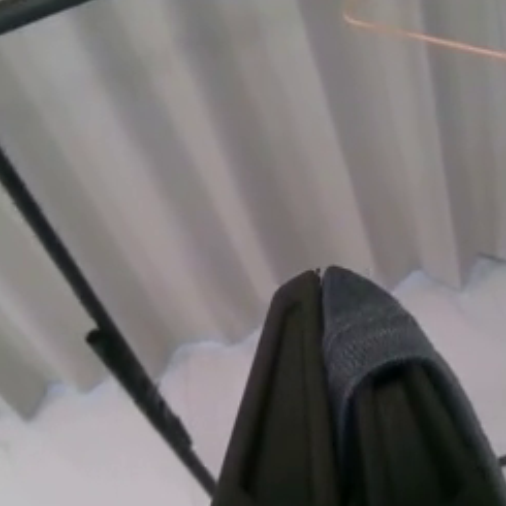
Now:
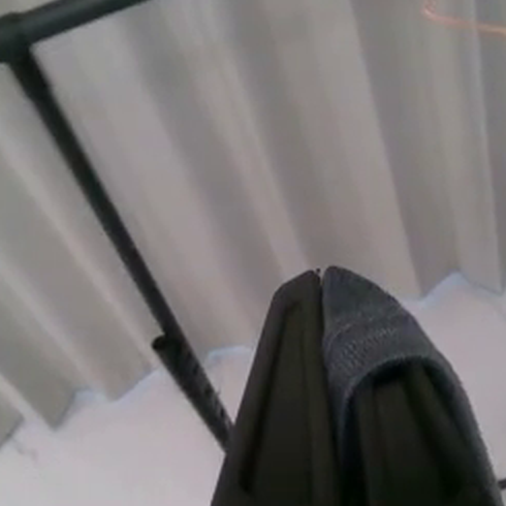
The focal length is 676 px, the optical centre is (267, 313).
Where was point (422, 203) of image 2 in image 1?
[381, 202]
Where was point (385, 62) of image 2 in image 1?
[337, 65]
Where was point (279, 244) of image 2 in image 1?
[241, 242]
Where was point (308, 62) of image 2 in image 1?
[262, 65]
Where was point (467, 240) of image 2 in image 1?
[427, 238]
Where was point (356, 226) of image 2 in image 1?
[317, 224]
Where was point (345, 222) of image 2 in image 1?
[307, 220]
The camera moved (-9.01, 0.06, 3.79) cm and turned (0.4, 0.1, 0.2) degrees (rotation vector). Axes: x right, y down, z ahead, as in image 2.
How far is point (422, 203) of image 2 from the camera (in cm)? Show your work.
Match in image 1: (381, 202)
Lens distortion: small
With the camera's turn undone = (381, 202) rotated by (-0.4, -0.1, -0.2) degrees = (379, 206)
Disparity in x = 379 - 422 = -43 px
Pixels from centre = 379 - 267 = 112 px
Depth = (focal length * move right - pixels from centre * move ahead) / disparity = (676 * (-9.01) - 112 * 3.79) / (-43) = (-6090.76 - 424.48) / (-43) = -6515.24 / (-43) = 151.5 cm
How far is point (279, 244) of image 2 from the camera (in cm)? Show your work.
Match in image 1: (241, 242)
Lens distortion: small
With the camera's turn undone = (241, 242) rotated by (-0.4, -0.1, -0.2) degrees = (240, 247)
Disparity in x = 240 - 279 = -39 px
Pixels from centre = 240 - 267 = -27 px
Depth = (focal length * move right - pixels from centre * move ahead) / disparity = (676 * (-9.01) - (-27) * 3.79) / (-39) = (-6090.76 - (-102.33)) / (-39) = -5988.43 / (-39) = 153.5 cm
